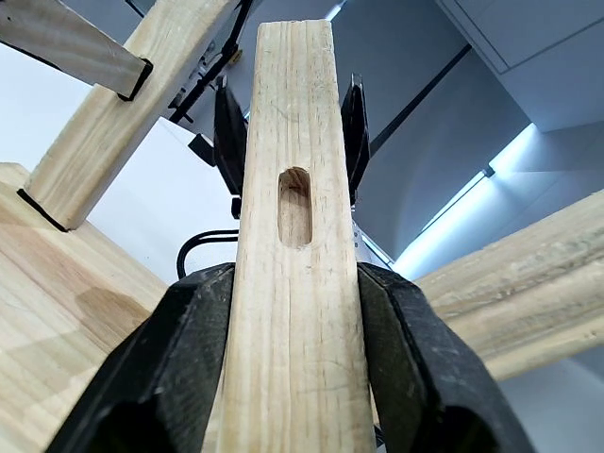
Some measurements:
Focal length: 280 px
Operator: How far away does the spot at pixel 64,167 sit from the point where this was shot, in centimeters?
Robot: 19.3
Operator: Depth check: which is nearer the camera, the spot at pixel 173,64 or the spot at pixel 62,46?
Robot: spot at pixel 62,46
Operator: Which of the two, the spot at pixel 62,207 or the spot at pixel 81,315, is further from the camera?
Robot: spot at pixel 62,207
Operator: Please determine whether the spot at pixel 274,403 is closer to the camera than the spot at pixel 74,148. Reply YES or NO.
Robot: YES
